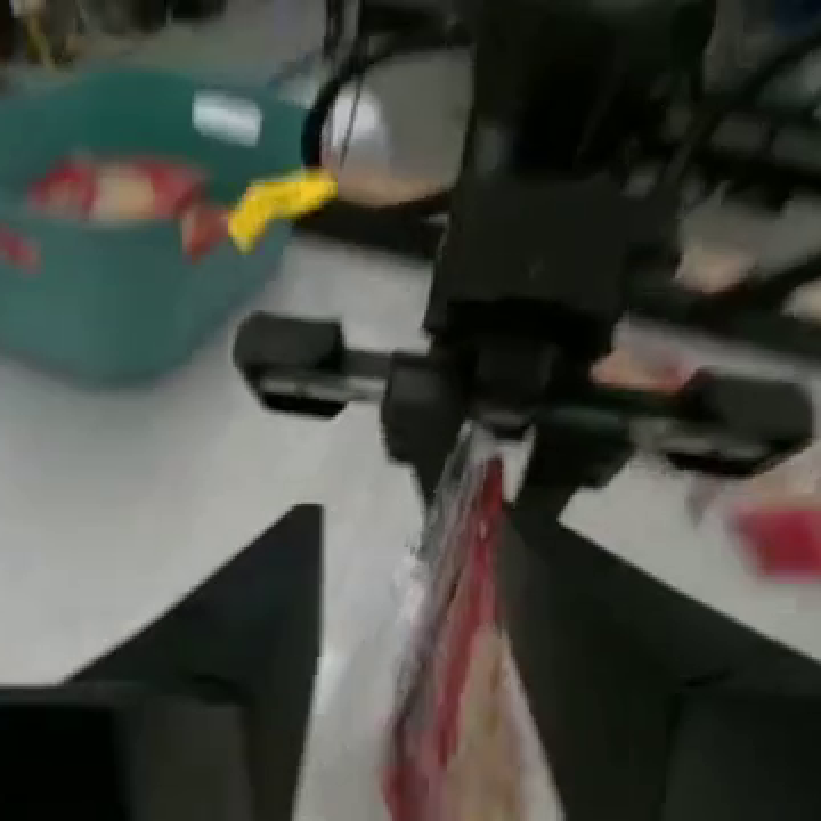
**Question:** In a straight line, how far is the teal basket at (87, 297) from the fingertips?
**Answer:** 34 centimetres.

